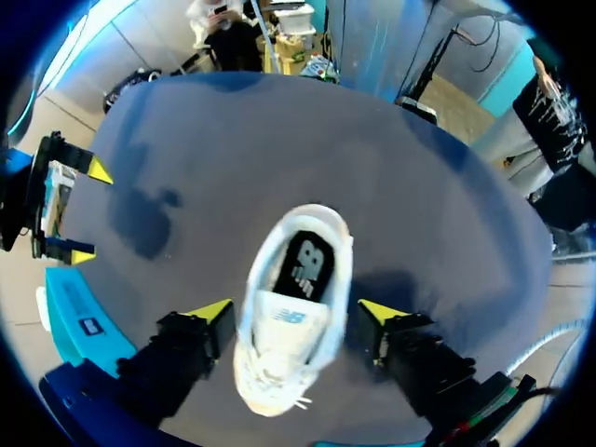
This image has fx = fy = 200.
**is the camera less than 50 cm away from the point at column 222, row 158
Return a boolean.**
True

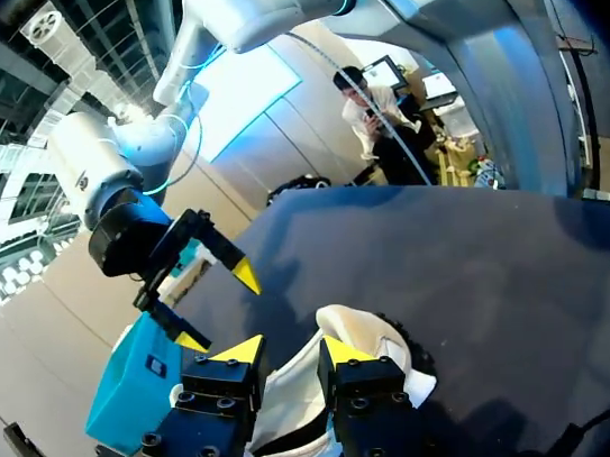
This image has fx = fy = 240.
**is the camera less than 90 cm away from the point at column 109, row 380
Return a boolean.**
True

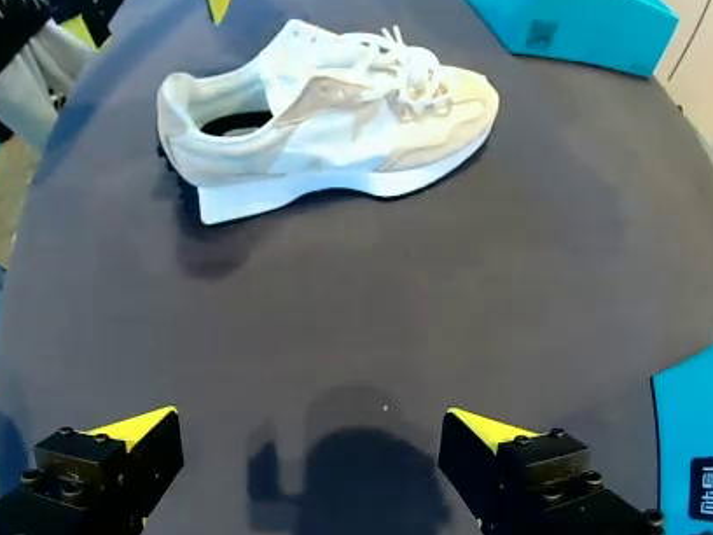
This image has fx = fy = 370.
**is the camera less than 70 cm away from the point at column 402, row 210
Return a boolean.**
True

